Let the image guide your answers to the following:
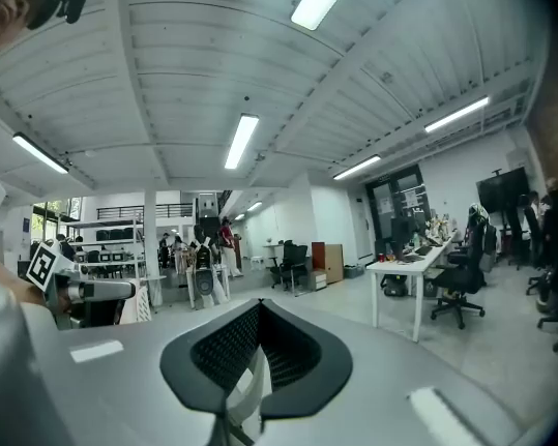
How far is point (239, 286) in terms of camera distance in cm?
366.9

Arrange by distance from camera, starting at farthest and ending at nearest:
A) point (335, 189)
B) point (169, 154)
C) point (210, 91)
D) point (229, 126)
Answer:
point (335, 189), point (169, 154), point (229, 126), point (210, 91)

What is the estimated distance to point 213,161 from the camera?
2925 millimetres

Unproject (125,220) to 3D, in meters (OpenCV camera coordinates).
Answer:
(-3.057, -0.043, 2.285)

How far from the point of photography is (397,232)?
5.770 feet

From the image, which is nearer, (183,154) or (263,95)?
(263,95)

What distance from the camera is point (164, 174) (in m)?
2.62

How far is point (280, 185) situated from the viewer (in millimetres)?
4543

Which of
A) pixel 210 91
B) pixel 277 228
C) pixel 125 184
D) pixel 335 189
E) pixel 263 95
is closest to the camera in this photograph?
pixel 210 91

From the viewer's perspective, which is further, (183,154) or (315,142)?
(315,142)

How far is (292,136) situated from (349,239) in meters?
3.17

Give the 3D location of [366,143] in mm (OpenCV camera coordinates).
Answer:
(1900, -1680, 2932)

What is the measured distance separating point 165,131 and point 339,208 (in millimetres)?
4207

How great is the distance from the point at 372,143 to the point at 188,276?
471.5 cm

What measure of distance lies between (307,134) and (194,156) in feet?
7.04

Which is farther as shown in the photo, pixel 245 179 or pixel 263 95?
pixel 245 179

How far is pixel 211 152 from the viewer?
2.59 meters

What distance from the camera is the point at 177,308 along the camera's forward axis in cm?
242.8

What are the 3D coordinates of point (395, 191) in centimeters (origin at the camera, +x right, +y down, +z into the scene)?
(350.2, -91.3, 410.5)

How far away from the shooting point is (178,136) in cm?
192.9

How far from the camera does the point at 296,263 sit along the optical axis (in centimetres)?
341.3

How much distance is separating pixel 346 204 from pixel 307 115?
3.11 m

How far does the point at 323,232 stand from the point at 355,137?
220.4 centimetres
